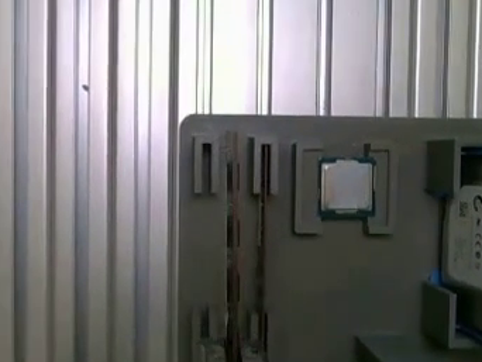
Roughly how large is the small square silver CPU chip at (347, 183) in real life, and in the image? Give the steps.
True span ≈ 3.6 cm
Edges: (347, 159), (347, 217)
Span in the image = 217 - 159 = 58 px
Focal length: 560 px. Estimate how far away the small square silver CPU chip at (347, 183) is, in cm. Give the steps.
Distance from the camera = focal length · true span / span in the image = 560 · 3.6 / 58 = 34.8 cm
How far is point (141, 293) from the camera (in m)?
0.366
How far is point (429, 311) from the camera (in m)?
0.352
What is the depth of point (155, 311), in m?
0.366
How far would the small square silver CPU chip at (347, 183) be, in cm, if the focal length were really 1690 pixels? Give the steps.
Distance from the camera = focal length · true span / span in the image = 1690 · 3.6 / 58 = 104.9 cm
